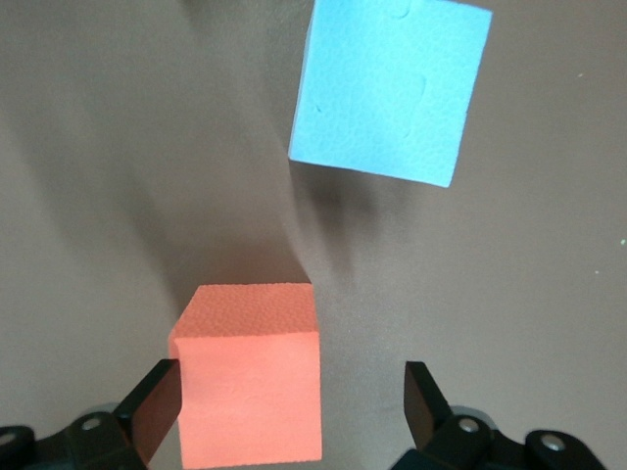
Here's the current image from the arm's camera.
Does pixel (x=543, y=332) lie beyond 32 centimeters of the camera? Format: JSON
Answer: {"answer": false}
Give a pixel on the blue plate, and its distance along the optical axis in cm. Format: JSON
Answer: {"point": null, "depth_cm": null}
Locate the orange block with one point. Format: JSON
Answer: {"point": [251, 383]}
